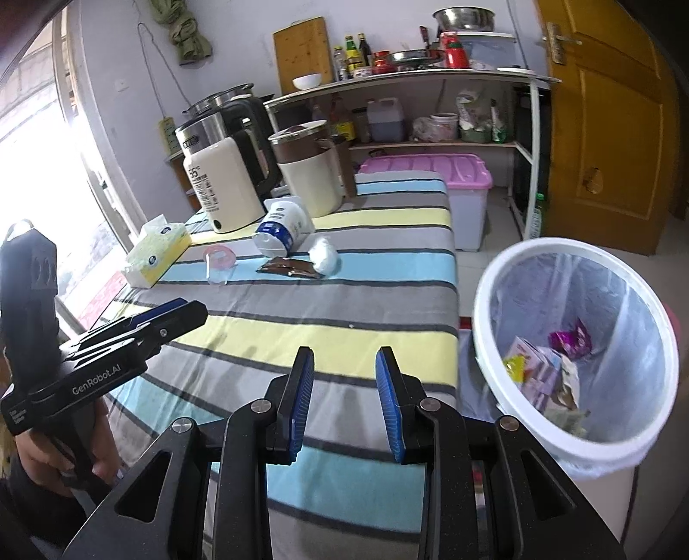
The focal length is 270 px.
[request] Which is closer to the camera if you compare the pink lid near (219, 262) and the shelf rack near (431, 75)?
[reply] The pink lid
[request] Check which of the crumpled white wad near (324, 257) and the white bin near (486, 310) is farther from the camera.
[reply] The crumpled white wad
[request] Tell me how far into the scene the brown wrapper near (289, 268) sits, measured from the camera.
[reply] Approx. 292 mm
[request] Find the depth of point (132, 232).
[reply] Approx. 1112 mm
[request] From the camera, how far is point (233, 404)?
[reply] Approx. 189 mm
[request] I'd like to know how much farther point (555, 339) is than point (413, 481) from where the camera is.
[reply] Approx. 141 mm
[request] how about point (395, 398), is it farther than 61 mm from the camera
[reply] Yes
